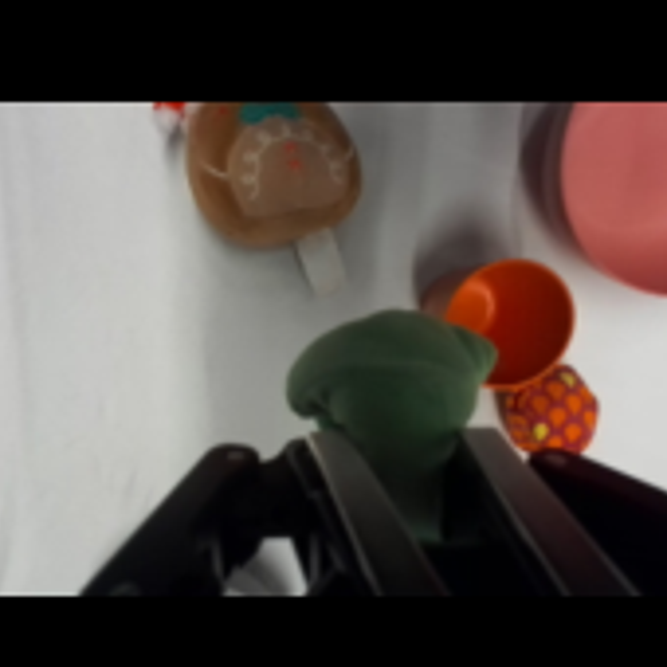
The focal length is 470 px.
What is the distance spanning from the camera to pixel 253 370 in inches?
14.21

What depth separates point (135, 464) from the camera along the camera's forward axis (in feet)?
1.19

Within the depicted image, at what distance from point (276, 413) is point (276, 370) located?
0.04m

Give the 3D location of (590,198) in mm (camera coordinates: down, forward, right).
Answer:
(-97, 364, 183)

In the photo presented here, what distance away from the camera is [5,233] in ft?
1.06

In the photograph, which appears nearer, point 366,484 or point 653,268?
point 366,484

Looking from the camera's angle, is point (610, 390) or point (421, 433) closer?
point (421, 433)

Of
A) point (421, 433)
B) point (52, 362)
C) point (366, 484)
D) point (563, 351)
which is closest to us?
point (366, 484)

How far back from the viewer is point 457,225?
0.36m

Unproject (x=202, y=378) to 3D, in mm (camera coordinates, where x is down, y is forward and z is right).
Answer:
(35, 357, -102)

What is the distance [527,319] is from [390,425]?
24.4 centimetres

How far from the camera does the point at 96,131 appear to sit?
320 mm

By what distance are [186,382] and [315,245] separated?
0.474 ft

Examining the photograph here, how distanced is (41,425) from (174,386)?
11.0 cm

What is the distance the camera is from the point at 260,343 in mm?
358

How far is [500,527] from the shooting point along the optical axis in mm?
88

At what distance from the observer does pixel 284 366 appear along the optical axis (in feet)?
1.19

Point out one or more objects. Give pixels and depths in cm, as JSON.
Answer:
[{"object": "green triangle", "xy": [394, 386], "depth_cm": 12.7}]
